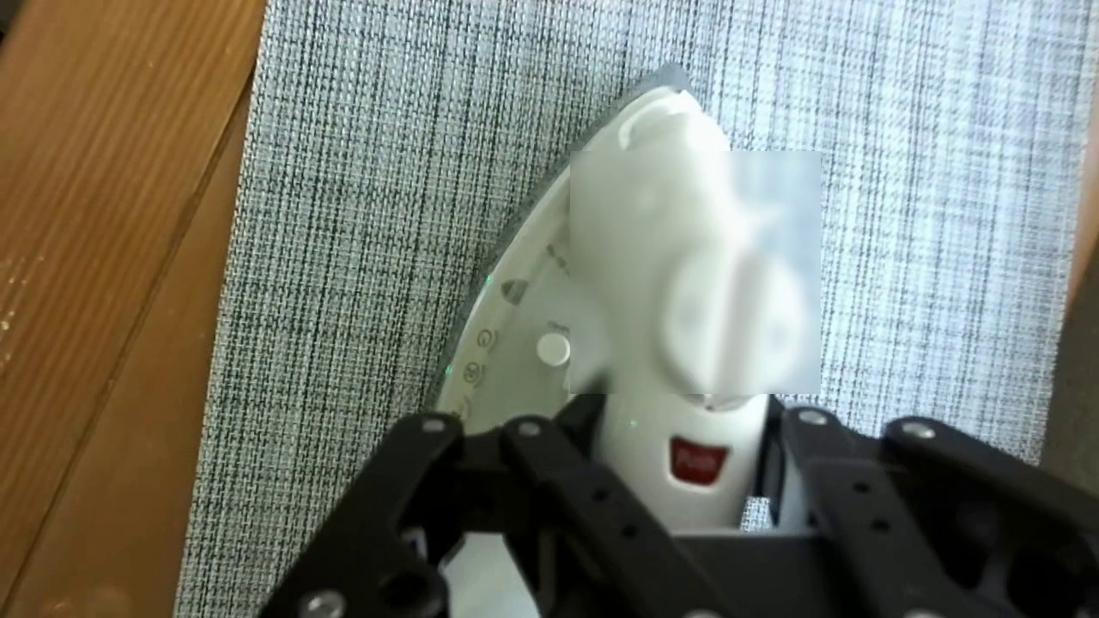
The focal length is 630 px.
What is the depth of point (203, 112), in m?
0.23
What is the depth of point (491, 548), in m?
0.12
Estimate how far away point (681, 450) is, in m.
0.13
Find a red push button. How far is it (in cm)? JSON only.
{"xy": [697, 461], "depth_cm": 12.9}
